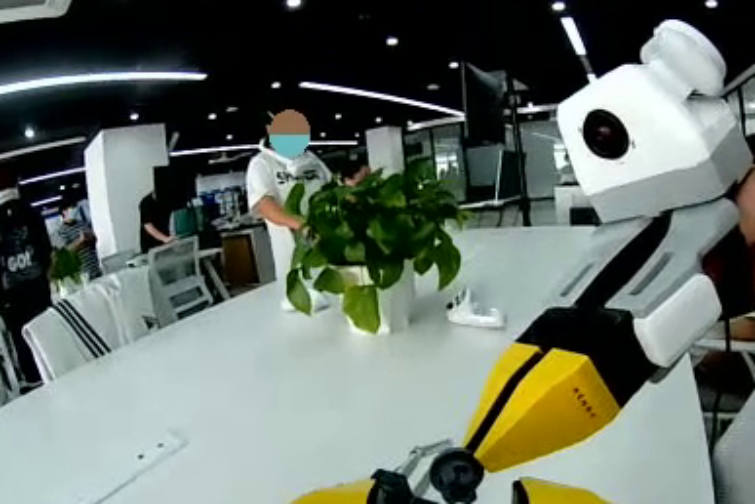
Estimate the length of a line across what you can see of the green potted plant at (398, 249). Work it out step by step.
Actual size ≈ 29.0 cm
Endpoints: (295, 249), (455, 249)
Apparent size = 455 - 295 = 160 px
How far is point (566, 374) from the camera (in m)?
0.120
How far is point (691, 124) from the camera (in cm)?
12.6
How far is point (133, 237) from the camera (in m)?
4.320
